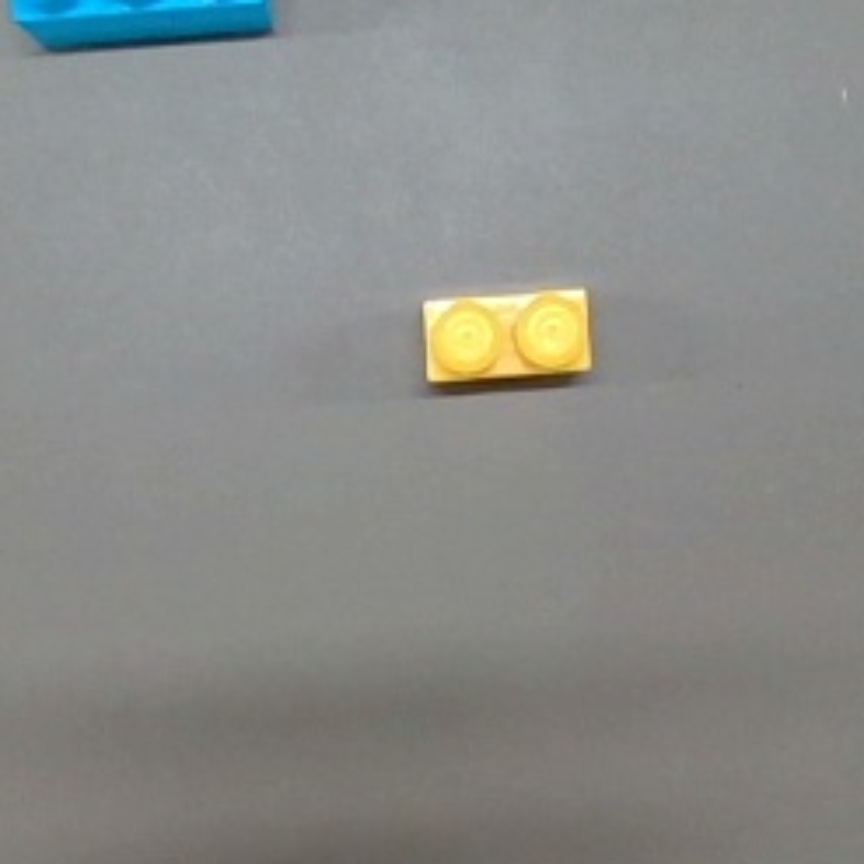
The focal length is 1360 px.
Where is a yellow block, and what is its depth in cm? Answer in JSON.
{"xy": [533, 334], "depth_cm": 51.5}
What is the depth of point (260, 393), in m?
0.561
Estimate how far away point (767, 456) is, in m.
0.560
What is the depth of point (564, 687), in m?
0.578
